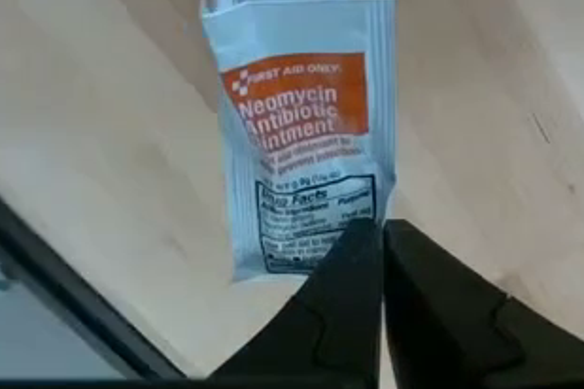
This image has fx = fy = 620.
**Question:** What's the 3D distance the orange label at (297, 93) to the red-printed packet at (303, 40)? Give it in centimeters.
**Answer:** 0.9 cm

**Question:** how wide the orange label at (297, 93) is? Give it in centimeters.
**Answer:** 1.5 cm

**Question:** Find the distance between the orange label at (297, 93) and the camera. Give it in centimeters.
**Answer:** 11.0 cm

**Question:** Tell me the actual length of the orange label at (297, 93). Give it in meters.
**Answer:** 0.023 m

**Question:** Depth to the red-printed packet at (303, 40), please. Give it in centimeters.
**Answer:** 10.8 cm

